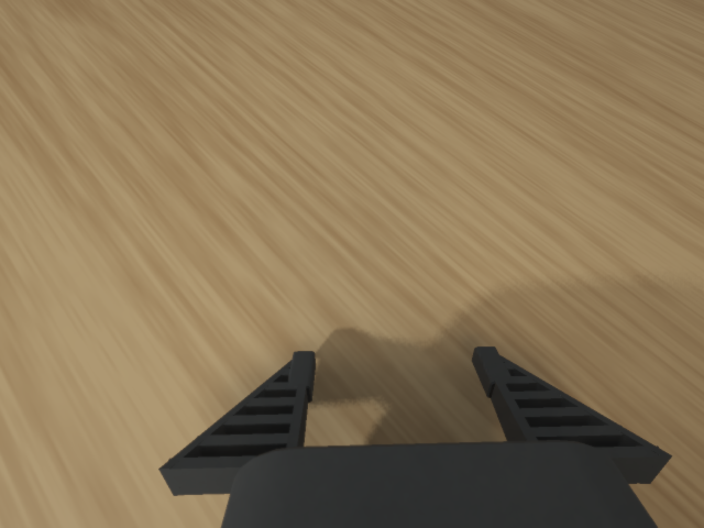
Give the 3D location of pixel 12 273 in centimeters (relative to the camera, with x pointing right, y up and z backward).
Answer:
(-15.1, -0.4, -14.9)

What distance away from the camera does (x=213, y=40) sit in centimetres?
23.0

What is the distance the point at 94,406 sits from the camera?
127 mm

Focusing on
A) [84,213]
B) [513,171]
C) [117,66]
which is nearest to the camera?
[84,213]

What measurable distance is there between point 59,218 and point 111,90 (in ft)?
0.305

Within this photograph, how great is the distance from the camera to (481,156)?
0.637 feet

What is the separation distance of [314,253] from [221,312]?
0.049 m

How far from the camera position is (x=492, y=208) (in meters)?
0.178

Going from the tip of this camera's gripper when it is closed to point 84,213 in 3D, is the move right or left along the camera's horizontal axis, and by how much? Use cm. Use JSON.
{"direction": "left", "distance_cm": 14.8}

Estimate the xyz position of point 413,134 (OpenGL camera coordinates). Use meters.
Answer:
(0.036, 0.077, -0.199)

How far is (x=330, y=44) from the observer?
0.770 feet

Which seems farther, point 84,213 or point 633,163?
point 633,163

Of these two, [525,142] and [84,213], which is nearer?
[84,213]

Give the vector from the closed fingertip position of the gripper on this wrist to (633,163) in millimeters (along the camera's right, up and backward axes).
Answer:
(150, 96, -67)

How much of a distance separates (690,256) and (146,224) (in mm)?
274

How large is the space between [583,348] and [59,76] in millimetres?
327

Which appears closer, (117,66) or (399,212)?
(399,212)

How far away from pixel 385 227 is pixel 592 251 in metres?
0.106

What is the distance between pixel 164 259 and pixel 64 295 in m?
0.042

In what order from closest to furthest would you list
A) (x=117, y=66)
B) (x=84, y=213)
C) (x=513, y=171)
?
(x=84, y=213) < (x=513, y=171) < (x=117, y=66)

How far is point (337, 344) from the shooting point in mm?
142

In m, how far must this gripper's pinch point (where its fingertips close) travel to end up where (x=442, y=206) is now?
0.087

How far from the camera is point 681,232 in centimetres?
17.7

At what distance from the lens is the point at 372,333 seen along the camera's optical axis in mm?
145

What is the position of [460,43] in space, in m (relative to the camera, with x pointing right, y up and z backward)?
(0.079, 0.161, -0.243)

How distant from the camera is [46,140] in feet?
0.603
